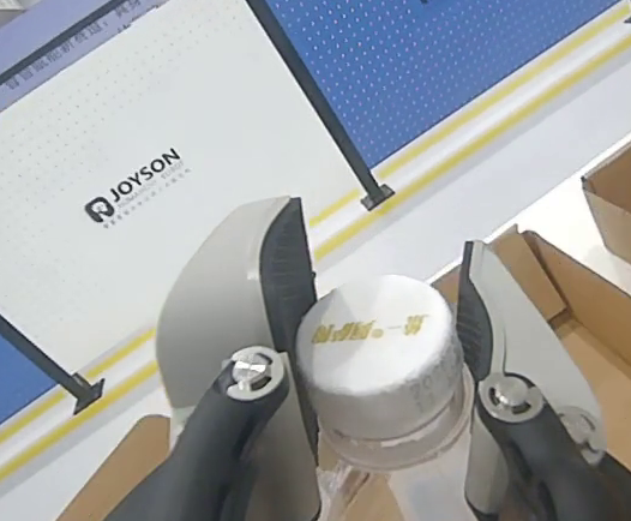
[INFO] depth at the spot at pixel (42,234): 222.7 centimetres
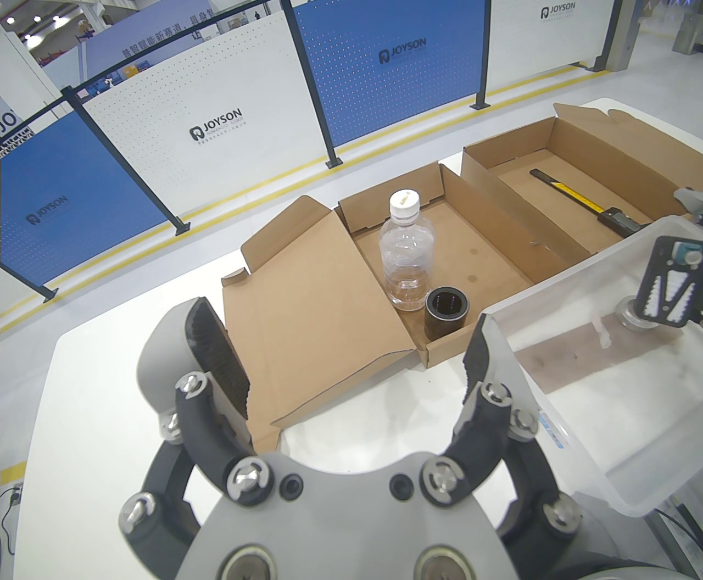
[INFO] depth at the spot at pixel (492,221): 41.1 centimetres
